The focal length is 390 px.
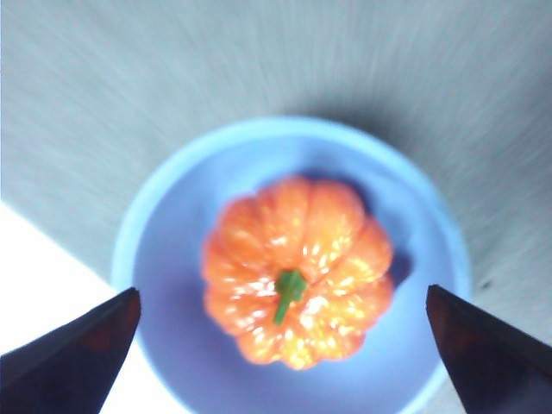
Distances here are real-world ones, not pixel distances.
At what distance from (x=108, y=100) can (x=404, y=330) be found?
182 millimetres

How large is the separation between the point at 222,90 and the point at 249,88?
0.043ft

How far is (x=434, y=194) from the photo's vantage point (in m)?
0.137

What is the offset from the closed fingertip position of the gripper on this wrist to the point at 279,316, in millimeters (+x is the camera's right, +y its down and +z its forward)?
(-2, 13, 27)

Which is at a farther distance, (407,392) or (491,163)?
(491,163)

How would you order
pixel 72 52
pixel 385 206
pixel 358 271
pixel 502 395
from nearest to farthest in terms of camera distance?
1. pixel 502 395
2. pixel 358 271
3. pixel 385 206
4. pixel 72 52

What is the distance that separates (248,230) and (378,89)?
3.69 inches

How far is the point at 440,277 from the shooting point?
0.529ft

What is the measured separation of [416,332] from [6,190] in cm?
21.9

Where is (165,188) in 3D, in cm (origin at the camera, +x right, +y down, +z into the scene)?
(-4.4, -0.7, 14.7)

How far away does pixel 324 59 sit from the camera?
0.602 ft

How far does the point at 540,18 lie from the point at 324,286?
0.504 ft

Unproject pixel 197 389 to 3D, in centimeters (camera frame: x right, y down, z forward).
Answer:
(-3.7, 8.1, 17.2)

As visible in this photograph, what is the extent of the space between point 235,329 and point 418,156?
0.386 ft

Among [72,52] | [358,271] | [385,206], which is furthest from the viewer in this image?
[72,52]

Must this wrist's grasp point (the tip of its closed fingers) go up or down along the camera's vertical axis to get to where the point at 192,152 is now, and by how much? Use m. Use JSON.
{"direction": "up", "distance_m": 0.049}

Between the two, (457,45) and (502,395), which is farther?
(457,45)

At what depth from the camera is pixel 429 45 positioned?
17.9 centimetres

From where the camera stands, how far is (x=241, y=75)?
188 millimetres

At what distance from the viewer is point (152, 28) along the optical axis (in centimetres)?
18.6

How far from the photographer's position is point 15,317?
22.0cm

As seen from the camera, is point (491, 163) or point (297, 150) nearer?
point (297, 150)

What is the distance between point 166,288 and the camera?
176mm

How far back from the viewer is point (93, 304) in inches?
8.49

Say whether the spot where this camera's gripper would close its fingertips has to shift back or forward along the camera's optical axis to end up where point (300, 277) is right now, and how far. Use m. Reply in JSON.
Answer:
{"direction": "forward", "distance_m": 0.026}

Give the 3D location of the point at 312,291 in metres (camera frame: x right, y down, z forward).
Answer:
(0.012, 0.034, 0.152)

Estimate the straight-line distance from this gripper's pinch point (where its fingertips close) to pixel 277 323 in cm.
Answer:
3.4
